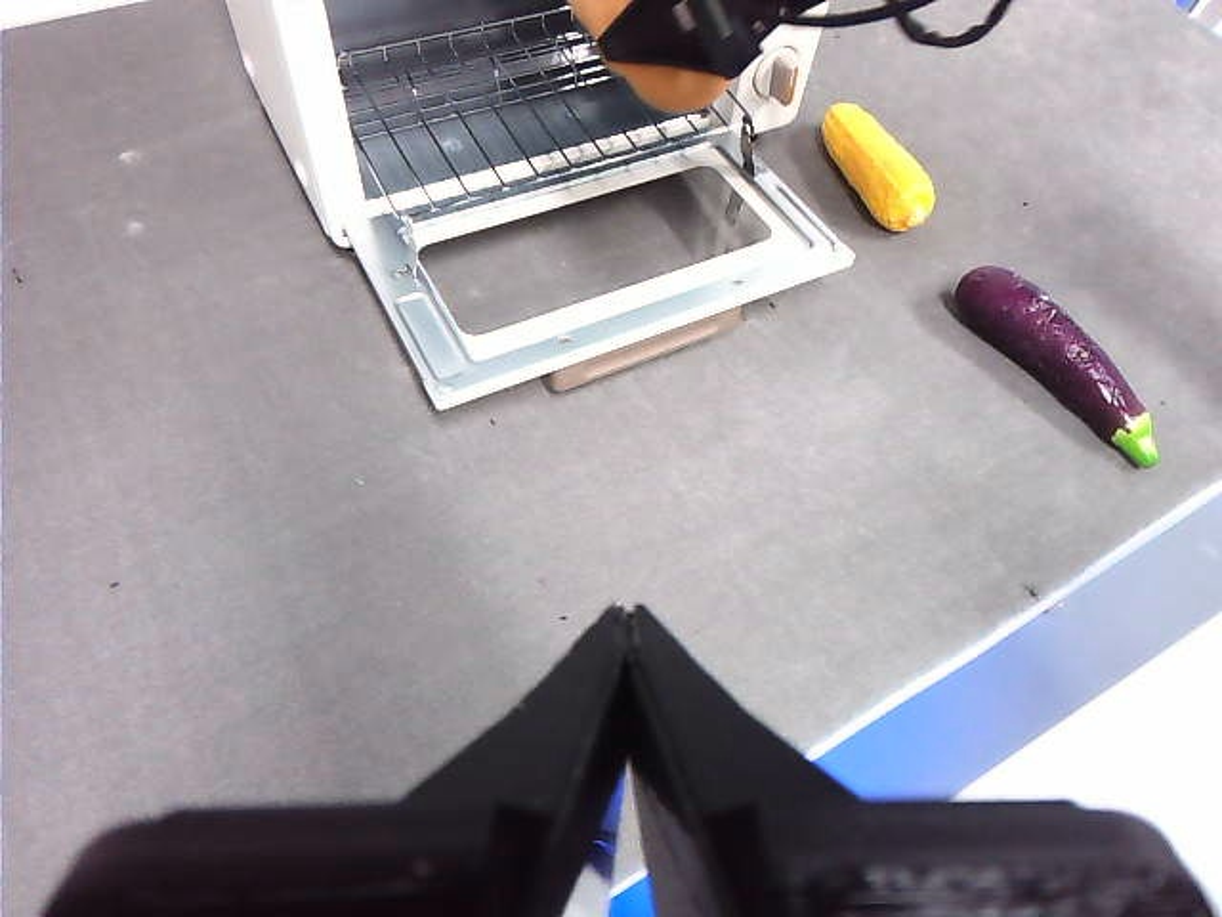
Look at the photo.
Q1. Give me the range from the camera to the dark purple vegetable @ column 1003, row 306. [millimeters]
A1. Close to 573 mm.

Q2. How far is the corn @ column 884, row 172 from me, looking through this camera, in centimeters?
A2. Estimated at 62.2 cm.

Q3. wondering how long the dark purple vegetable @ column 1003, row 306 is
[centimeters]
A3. I'd guess 15.3 cm.

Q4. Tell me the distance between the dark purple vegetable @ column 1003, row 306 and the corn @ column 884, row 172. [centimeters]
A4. ~13.2 cm

